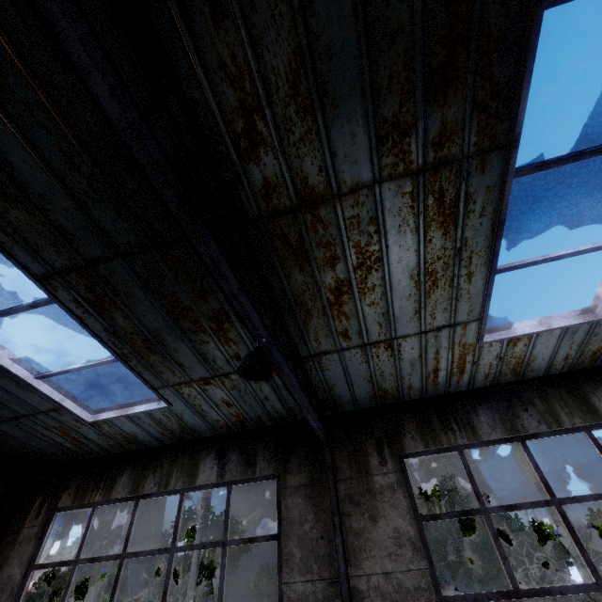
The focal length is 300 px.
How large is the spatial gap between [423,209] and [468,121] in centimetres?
95

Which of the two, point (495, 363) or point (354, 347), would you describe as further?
point (495, 363)

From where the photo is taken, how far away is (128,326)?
15.5 ft

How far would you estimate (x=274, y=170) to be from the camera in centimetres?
328

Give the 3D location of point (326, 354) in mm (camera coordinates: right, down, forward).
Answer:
(461, 947, 5363)

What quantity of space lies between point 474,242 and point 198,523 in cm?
2410

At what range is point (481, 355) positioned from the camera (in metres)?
5.58

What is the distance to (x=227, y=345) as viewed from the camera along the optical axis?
16.7 feet

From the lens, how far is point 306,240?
386cm

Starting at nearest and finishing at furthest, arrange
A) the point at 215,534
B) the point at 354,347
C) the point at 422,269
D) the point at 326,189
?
the point at 326,189 < the point at 422,269 < the point at 354,347 < the point at 215,534

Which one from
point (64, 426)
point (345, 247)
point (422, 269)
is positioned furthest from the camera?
point (64, 426)

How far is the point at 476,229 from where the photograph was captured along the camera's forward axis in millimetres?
3859

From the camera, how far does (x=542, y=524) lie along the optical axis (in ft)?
68.6

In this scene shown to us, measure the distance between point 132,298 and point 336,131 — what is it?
3517mm

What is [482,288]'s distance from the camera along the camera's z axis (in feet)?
14.8

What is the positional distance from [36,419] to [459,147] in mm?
8919

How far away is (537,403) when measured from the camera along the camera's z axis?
229 inches

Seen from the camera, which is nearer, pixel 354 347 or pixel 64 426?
pixel 354 347

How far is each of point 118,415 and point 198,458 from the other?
1.99m

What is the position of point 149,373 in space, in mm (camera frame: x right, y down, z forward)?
(-2780, 1334, 5508)

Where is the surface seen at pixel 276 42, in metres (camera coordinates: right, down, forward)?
(-0.21, -2.23, 2.60)

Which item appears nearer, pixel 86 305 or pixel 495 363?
pixel 86 305

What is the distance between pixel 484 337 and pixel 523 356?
1087 mm
